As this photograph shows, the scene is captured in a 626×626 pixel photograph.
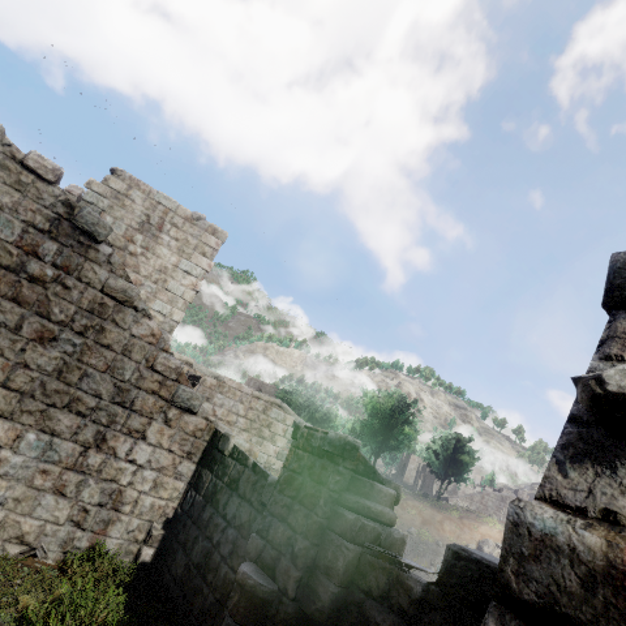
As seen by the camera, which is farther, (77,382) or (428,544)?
(428,544)

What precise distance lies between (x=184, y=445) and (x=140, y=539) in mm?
2047

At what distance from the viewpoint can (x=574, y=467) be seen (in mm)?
2137

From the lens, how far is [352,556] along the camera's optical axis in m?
4.94

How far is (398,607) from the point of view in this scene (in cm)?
432

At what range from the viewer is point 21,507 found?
25.5 ft

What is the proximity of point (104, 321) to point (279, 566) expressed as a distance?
6020mm

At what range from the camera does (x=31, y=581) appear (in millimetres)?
7074

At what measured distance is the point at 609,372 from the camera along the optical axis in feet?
6.95

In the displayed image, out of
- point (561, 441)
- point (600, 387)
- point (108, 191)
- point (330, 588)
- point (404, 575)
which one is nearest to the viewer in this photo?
point (600, 387)

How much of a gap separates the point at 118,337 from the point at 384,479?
6.21 meters

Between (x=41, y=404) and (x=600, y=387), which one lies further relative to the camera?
(x=41, y=404)

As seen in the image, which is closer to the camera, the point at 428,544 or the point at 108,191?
the point at 108,191

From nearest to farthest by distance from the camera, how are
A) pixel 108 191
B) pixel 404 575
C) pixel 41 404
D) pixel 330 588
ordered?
pixel 404 575 < pixel 330 588 < pixel 41 404 < pixel 108 191

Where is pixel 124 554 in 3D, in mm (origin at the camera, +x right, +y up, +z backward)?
(-3926, -5050, -8709)

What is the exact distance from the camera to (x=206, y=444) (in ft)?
32.3

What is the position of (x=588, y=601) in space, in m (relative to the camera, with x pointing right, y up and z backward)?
(1.07, -1.13, -1.60)

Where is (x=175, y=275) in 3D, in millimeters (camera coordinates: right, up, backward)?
(-4678, 1249, -14265)

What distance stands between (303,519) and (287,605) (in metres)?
0.96

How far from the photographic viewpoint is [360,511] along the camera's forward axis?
17.3 ft

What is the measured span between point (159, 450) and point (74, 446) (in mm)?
1668

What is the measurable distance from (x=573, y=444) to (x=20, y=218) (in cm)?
947

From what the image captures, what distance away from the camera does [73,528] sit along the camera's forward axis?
8.20 meters
